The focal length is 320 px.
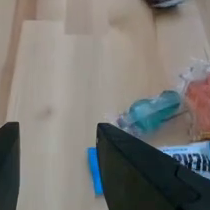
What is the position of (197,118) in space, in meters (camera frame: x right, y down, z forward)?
(0.065, 0.009, 0.258)

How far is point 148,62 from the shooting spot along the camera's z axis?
0.996ft

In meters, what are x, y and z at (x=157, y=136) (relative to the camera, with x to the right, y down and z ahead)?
(0.038, 0.023, 0.262)

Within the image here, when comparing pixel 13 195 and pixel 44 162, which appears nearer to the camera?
pixel 13 195

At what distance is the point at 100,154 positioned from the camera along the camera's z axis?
10.4 cm

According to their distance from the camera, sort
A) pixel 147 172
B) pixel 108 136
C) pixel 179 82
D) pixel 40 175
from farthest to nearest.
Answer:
pixel 179 82 > pixel 40 175 > pixel 108 136 > pixel 147 172

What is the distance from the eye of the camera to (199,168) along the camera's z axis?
0.764ft

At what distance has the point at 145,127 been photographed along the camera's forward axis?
0.259m

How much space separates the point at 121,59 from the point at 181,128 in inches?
3.16

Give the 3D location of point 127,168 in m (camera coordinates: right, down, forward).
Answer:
(0.005, 0.015, 0.084)

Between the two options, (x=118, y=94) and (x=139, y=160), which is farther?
(x=118, y=94)

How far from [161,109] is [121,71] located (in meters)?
0.054

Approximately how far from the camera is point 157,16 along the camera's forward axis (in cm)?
33.9

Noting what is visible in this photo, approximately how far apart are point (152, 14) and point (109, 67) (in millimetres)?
85

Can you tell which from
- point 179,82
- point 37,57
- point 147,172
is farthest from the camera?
point 37,57

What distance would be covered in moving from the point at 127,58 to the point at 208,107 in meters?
0.083

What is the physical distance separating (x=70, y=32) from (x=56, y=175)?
0.479 feet

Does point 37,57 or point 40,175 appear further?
point 37,57

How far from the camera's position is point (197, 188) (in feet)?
0.232

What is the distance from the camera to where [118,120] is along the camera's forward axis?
0.858ft

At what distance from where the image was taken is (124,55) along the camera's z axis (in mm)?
306

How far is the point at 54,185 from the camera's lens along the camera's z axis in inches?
9.15
